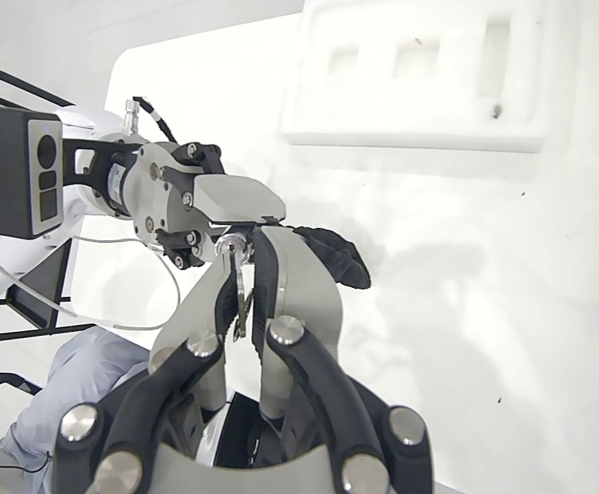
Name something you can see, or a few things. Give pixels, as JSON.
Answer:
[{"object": "key", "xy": [241, 294]}]

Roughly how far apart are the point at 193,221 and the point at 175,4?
179.0 centimetres

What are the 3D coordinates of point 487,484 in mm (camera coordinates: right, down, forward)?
(210, 264, 366)

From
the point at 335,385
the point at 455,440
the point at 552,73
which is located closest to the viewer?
the point at 335,385

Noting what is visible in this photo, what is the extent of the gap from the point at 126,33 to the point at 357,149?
71.21 inches

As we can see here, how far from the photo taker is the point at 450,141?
1.307 ft

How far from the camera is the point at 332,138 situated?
45.3cm

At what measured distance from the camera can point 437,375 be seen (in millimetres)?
398

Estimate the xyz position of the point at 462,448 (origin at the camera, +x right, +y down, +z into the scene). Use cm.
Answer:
(18.6, 23.1, 38.0)

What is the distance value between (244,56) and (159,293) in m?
0.443

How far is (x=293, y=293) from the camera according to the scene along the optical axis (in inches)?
4.05

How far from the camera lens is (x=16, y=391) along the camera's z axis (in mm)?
1597

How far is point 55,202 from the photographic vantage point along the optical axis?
175 mm

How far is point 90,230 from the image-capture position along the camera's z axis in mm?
654

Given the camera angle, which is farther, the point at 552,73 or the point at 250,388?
the point at 250,388

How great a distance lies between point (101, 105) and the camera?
160.9cm

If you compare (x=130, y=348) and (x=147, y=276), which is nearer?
(x=147, y=276)

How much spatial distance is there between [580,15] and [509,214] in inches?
9.52
